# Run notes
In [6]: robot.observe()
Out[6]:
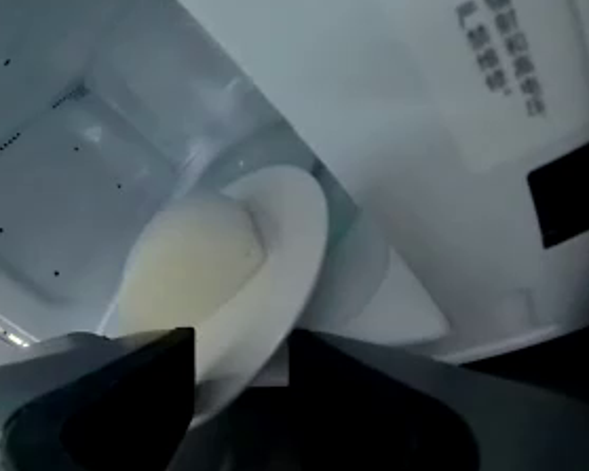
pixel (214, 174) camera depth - 28.8 centimetres.
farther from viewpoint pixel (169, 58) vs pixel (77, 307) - Pixel (169, 58).
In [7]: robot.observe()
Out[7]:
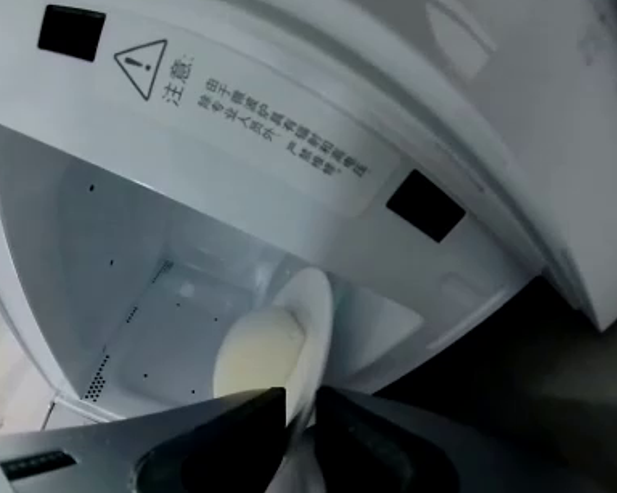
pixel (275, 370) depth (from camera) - 12.4 centimetres.
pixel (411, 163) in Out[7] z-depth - 5.5 centimetres.
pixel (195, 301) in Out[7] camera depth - 36.6 centimetres.
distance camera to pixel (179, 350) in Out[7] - 29.0 centimetres.
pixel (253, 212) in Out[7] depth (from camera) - 6.2 centimetres.
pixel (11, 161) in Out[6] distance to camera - 21.9 centimetres.
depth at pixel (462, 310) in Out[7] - 8.7 centimetres.
